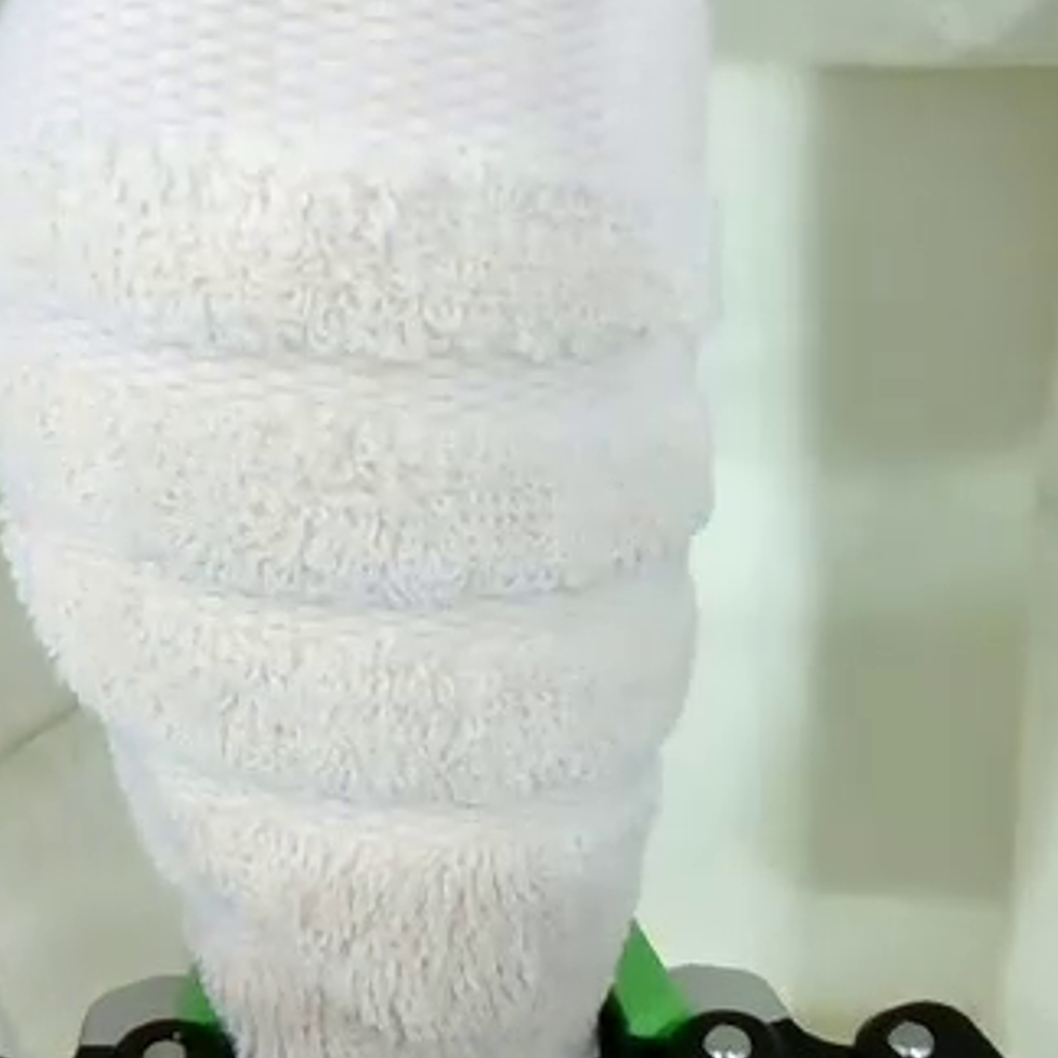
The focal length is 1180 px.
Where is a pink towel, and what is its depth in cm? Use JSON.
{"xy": [337, 530], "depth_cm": 8.7}
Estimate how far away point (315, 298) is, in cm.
7.9
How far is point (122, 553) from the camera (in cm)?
9.1
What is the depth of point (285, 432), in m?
0.084
